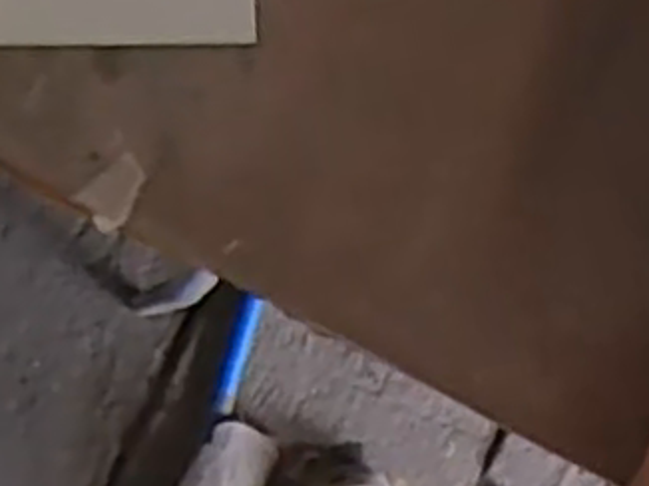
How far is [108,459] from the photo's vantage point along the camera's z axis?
3.770ft

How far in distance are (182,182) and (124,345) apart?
30.42 inches

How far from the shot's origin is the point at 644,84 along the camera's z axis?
42.7 cm

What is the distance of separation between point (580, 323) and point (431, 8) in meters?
0.111

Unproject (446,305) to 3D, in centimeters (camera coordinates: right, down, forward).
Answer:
(3.9, 2.0, 42.7)

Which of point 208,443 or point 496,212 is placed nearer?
point 496,212

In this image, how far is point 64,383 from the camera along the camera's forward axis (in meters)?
1.154

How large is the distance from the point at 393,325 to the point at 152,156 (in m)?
0.093

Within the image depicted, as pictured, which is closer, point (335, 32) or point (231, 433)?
point (335, 32)

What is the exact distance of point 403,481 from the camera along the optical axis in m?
1.188

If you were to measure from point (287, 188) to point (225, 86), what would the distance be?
37 millimetres

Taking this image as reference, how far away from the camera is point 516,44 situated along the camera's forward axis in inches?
16.77

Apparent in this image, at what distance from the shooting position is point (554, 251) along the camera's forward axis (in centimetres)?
43.0

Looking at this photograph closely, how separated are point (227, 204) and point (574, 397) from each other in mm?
127

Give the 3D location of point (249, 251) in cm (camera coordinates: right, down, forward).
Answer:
(-2.3, 0.3, 41.2)

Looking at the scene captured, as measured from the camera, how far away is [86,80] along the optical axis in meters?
0.404

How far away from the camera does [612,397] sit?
0.427 meters

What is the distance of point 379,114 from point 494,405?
100 mm

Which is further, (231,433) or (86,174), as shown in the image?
(231,433)

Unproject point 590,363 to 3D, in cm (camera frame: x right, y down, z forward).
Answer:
(8.5, 3.9, 42.8)

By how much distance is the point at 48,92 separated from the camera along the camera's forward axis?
40.4 centimetres
